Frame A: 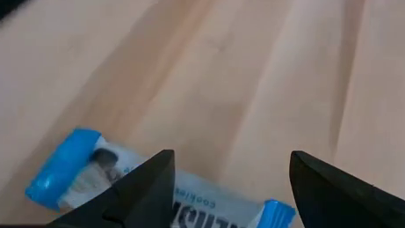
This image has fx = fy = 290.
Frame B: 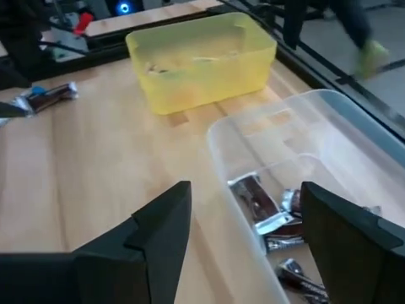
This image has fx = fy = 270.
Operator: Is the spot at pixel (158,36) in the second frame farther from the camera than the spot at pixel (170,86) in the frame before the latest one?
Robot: Yep.
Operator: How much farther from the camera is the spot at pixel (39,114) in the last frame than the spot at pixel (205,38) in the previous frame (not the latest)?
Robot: 23 centimetres.
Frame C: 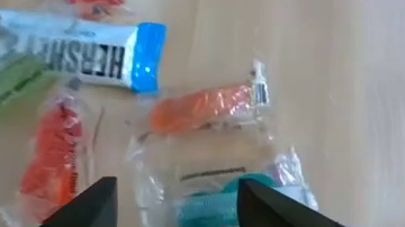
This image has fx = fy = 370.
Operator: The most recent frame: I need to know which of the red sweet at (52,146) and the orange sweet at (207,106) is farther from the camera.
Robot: The orange sweet.
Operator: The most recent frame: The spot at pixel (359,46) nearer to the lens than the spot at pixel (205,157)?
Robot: Nope.
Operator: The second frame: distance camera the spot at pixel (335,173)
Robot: About 29 centimetres.
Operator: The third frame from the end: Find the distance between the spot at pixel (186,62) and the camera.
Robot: About 15 centimetres.
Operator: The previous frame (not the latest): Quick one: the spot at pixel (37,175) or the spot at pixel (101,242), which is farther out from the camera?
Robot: The spot at pixel (37,175).
